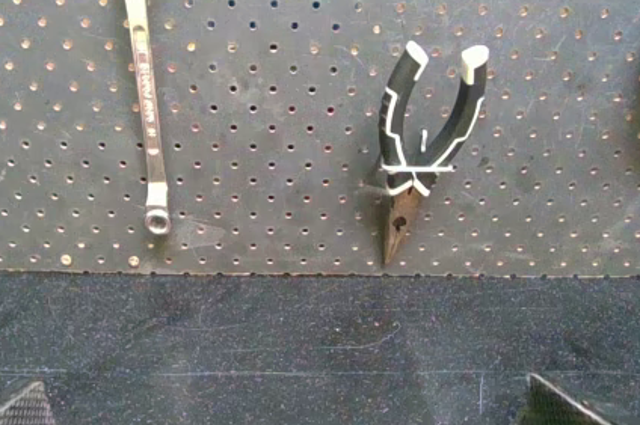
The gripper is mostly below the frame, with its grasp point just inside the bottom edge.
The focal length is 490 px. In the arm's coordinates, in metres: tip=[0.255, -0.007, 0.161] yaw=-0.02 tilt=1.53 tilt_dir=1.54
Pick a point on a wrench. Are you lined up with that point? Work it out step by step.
Wrench: pixel (145, 91)
Going straight down, the gripper lands: below the picture
Error right in the picture ≈ -0.096 m
Error up in the picture ≈ 0.238 m
Picture right, in the arm's axes = (cos(yaw), sin(yaw)) = (cos(-0.02), sin(-0.02)) = (1.000, -0.020)
Picture up, in the arm's axes = (-sin(yaw), cos(yaw)) = (0.020, 1.000)
Move = error right * picture right + error up * picture up = -0.096 * (1.000, -0.020) + 0.238 * (0.020, 1.000) = (-0.091, 0.240) m
New position = tip + move = (0.255, -0.007) + (-0.091, 0.240) = (0.164, 0.233) m
Length of the move = sqrt((-0.091)^2 + 0.240^2) = 0.257 m
Lined up (within 0.02 m)? 0.257 >= 0.02, so no
